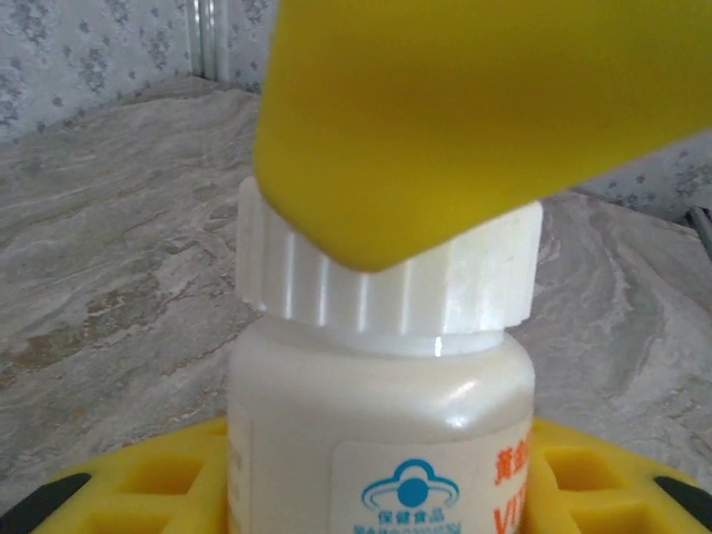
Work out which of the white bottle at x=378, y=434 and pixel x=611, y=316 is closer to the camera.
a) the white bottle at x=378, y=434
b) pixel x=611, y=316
a

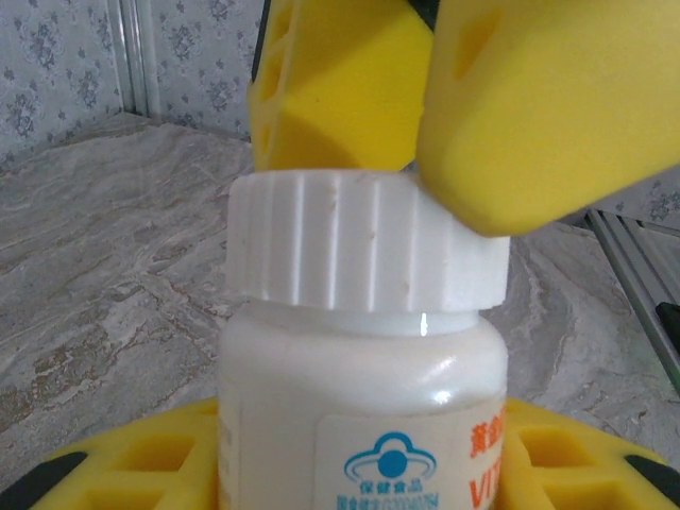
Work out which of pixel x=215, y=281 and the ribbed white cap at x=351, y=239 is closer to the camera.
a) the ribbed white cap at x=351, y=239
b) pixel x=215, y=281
a

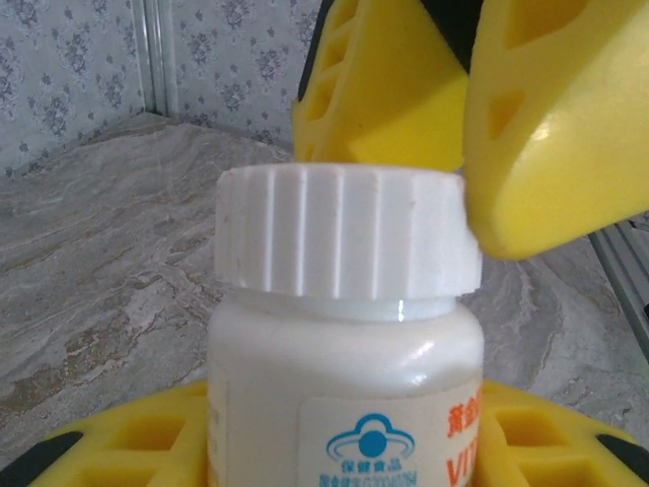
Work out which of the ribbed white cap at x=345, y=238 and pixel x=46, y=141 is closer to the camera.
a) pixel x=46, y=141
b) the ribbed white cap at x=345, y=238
b

